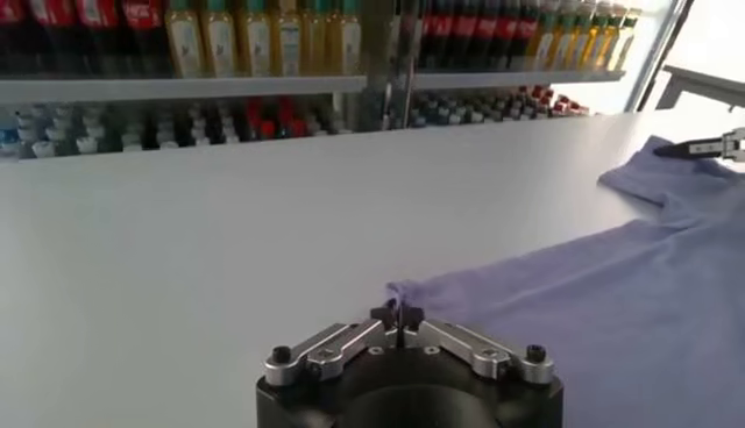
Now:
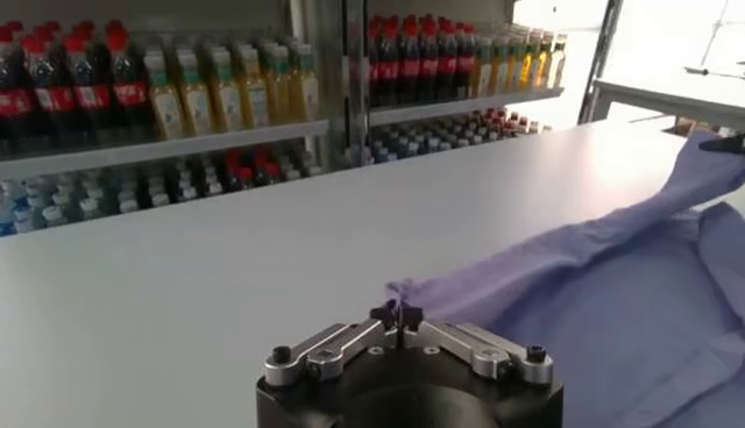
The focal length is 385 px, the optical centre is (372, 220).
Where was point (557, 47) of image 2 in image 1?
[626, 23]
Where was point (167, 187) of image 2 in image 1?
[177, 134]
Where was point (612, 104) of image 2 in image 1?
[683, 93]
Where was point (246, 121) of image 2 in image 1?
[274, 66]
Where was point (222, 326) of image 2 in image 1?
[253, 332]
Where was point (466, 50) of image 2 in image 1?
[529, 13]
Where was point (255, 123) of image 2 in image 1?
[284, 70]
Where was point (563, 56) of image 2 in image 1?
[632, 34]
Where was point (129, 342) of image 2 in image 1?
[107, 346]
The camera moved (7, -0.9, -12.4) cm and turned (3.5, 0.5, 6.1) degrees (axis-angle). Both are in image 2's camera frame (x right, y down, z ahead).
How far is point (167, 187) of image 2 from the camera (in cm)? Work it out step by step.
In image 1: (177, 134)
Lens distortion: small
Corrected for the turn = (177, 134) rotated by (-3.5, -0.5, -6.1) degrees = (168, 179)
Parallax in y = 179 − 187 = -8 px, too small to triangulate
Depth ≈ 112.4 cm
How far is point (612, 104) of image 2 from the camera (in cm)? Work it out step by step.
In image 1: (683, 93)
Lens distortion: small
Corrected for the turn = (683, 93) rotated by (-3.5, -0.5, -6.1) degrees = (658, 88)
Parallax in x = 658 − 612 = 46 px
Pixels from centre = 658 − 372 = 286 px
Depth = (focal length × move right − pixels from centre × move ahead) / parallax = (385 × 7 − 286 × (-12.4)) / 46 = (2695 − (-3546.4)) / 46 = 6241.4 / 46 = 135.7 cm
